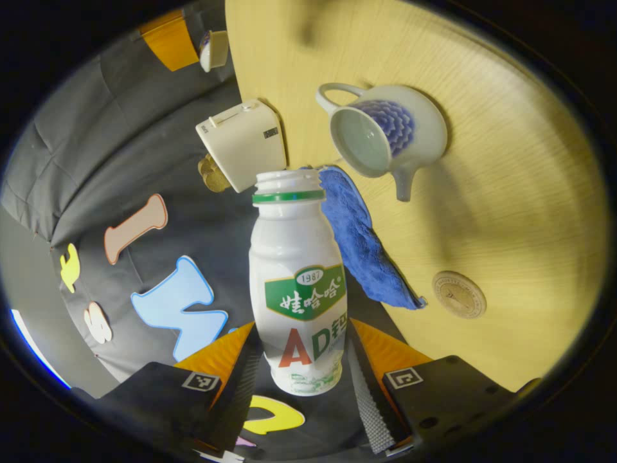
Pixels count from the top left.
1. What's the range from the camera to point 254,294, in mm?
97 millimeters
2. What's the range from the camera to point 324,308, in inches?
3.8 inches
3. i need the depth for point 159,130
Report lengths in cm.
46.5 centimeters
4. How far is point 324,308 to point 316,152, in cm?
34.3 centimeters
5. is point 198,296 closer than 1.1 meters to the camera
Yes
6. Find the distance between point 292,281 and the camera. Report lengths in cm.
8.8 centimeters
